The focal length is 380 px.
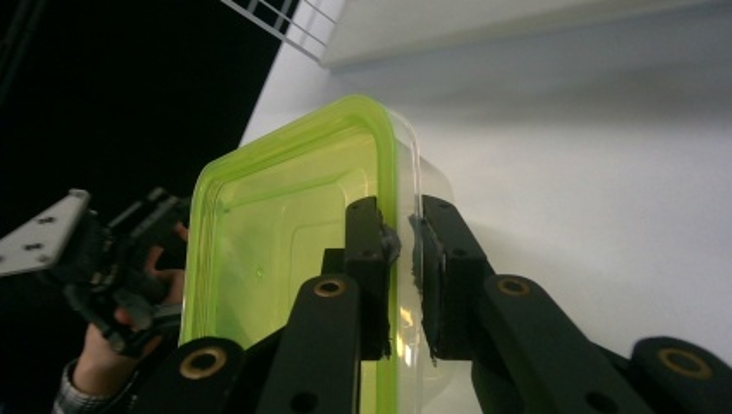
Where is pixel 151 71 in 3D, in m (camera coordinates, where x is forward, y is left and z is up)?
(0.983, 0.565, 0.356)

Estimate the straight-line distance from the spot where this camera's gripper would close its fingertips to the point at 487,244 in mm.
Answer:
75

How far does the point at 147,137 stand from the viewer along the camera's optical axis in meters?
1.021

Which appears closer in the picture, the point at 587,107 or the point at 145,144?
the point at 587,107

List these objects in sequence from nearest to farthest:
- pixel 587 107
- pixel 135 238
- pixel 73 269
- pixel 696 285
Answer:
1. pixel 696 285
2. pixel 587 107
3. pixel 73 269
4. pixel 135 238

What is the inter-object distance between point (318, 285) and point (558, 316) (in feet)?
0.141

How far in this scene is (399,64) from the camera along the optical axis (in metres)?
0.272

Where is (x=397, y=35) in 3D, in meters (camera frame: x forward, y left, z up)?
(0.258, -0.023, 0.118)

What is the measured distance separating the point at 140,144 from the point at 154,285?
2.821 feet

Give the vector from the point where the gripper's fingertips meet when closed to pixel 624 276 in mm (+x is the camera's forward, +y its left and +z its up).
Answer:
(13, -78, -17)

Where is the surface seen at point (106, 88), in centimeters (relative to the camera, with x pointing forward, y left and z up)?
(94.1, 65.5, 29.8)

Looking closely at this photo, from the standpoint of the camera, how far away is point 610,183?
137 mm

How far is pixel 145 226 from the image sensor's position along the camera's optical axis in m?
0.311

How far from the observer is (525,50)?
0.613ft

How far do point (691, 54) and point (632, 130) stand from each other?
30mm

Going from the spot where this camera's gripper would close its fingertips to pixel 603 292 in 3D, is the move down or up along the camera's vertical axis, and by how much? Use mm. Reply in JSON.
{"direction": "down", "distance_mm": 23}

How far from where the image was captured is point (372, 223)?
0.310 ft

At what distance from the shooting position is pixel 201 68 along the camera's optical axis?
104.4cm

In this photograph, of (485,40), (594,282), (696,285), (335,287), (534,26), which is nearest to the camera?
(335,287)

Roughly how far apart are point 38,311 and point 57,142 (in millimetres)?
435

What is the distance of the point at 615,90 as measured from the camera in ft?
0.481

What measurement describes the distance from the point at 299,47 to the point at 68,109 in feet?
2.865

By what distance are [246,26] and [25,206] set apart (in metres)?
0.727

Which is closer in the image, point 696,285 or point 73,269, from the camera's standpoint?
point 696,285

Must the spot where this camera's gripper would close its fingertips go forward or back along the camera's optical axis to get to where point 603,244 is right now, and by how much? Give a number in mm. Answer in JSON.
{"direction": "forward", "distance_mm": 21}

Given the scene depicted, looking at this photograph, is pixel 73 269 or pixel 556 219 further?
pixel 73 269

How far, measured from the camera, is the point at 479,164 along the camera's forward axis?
0.188 meters
